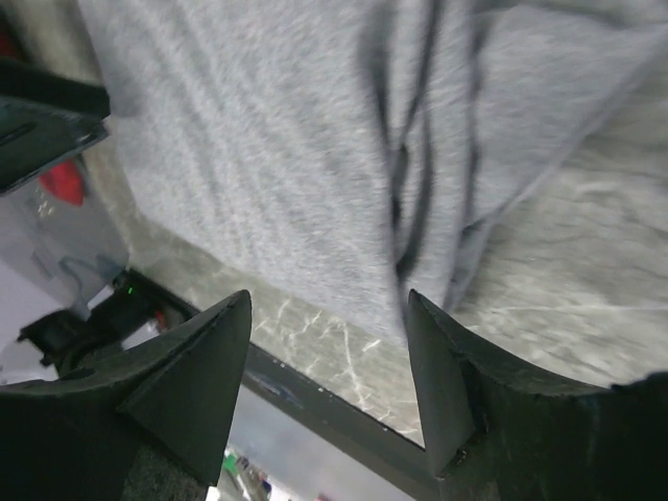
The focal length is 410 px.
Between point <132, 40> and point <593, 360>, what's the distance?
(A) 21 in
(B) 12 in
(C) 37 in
B
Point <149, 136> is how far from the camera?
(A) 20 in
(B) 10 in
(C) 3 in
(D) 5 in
B
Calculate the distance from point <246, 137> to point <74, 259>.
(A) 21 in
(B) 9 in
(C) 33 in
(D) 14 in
A
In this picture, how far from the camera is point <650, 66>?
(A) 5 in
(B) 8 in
A
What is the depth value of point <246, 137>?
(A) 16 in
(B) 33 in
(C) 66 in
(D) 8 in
D
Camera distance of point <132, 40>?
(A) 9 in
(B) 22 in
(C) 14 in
A
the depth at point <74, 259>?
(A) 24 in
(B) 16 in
A
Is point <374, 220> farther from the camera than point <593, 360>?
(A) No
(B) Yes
A
